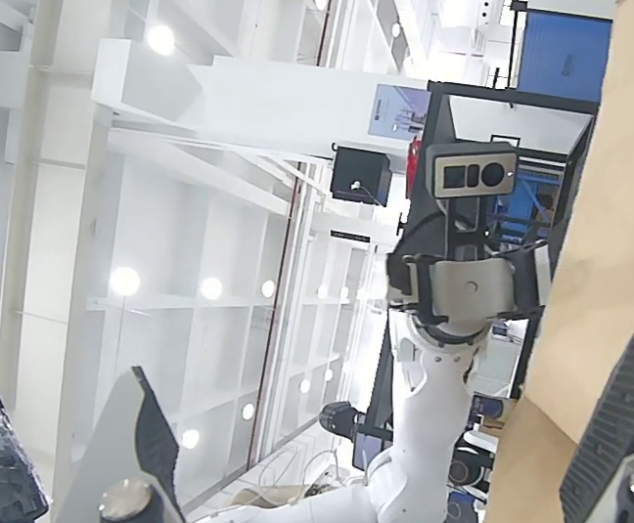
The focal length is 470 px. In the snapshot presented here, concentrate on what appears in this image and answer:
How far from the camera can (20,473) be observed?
1.739 feet

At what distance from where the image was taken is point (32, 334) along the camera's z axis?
13.872 ft

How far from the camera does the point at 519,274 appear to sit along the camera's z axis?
299 millimetres

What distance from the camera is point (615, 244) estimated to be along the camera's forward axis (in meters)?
0.23

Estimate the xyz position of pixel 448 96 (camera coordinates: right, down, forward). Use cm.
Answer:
(27.2, -34.3, 103.8)

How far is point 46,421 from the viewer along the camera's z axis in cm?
410.9

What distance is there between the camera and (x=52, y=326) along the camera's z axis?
420.7 centimetres

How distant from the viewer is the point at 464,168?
0.34 metres

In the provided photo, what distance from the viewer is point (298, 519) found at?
24.82 inches

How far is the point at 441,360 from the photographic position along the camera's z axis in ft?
1.42
